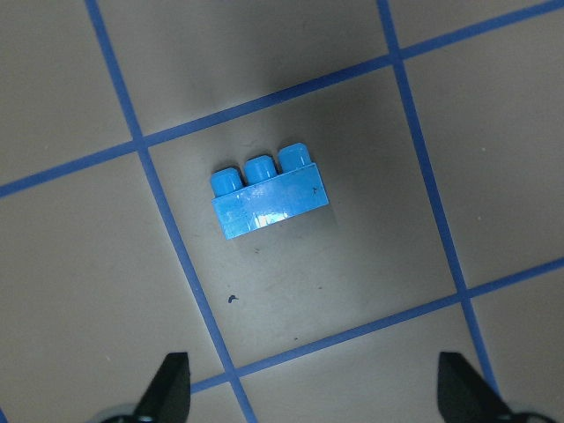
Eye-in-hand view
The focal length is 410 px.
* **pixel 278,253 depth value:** 15 inches.
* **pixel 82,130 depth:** 14 inches.
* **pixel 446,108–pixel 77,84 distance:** 13 inches.
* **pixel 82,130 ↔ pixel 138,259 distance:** 5 inches.
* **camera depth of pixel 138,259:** 15 inches.
